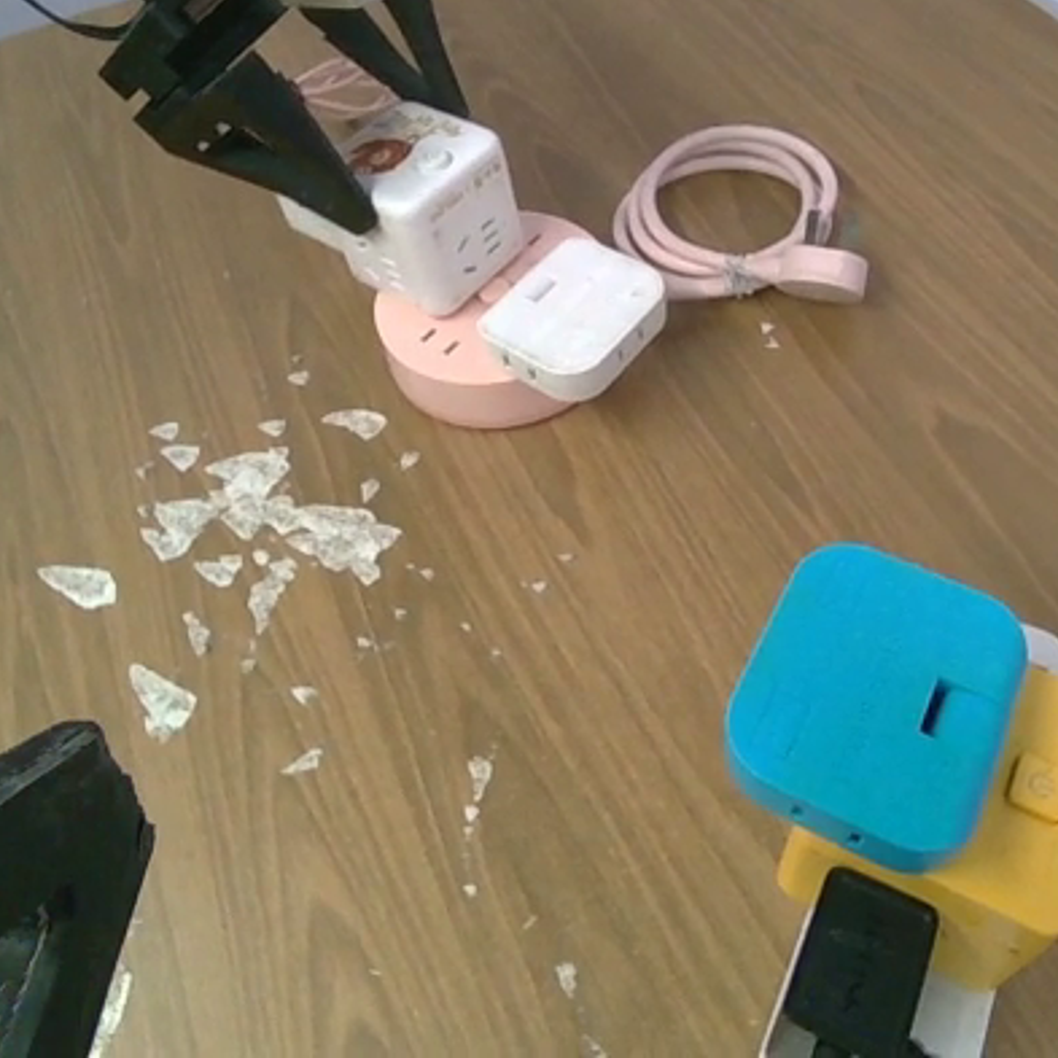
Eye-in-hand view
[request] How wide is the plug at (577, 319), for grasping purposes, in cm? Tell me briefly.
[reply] Something like 6.6 centimetres.
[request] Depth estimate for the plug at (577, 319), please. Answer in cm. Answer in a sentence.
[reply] I'd estimate 39.6 centimetres.
